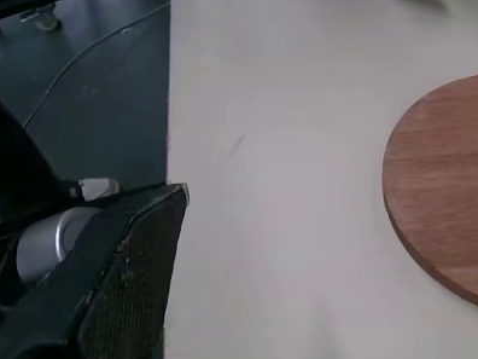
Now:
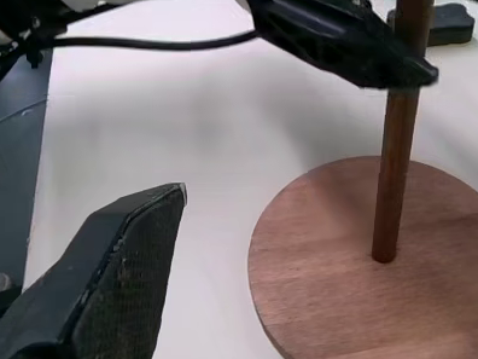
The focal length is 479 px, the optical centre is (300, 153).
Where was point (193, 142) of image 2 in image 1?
[321, 51]
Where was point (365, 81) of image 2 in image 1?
moved
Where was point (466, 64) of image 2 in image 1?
out of view
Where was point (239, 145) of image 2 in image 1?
[368, 56]
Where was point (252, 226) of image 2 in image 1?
[384, 136]
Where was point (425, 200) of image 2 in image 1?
out of view
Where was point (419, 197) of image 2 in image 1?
out of view
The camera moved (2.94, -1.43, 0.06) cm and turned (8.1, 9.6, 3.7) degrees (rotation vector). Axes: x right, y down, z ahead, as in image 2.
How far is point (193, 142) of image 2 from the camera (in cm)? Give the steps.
Same point in image 1: (321, 51)
Lens distortion: small
With the camera's turn undone = (321, 51) rotated by (-8.1, -9.6, -3.7) degrees = (236, 121)
Disparity in x = 236 − 193 = 43 px
Pixels from centre = 236 − 300 = -64 px
Depth = (focal length × move right − pixels from centre × move ahead) ÷ disparity = (479 × 2.94 − (-64) × 0.06) ÷ 43 = (1408.26 − (-3.84)) ÷ 43 = 1412.1 ÷ 43 = 32.8 cm
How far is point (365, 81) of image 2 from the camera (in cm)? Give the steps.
Same point in image 1: it moved, so can't triangulate
Depth ≈ 15.5 cm
